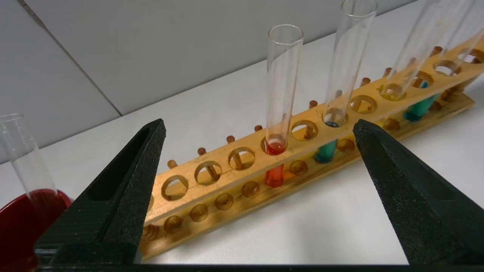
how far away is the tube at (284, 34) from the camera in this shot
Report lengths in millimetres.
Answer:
Close to 126 millimetres.
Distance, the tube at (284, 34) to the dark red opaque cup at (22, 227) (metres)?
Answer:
approx 0.274 metres
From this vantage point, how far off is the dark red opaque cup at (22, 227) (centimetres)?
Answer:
Looks like 21.8 centimetres.
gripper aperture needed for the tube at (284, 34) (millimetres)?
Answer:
It measures about 17 millimetres.
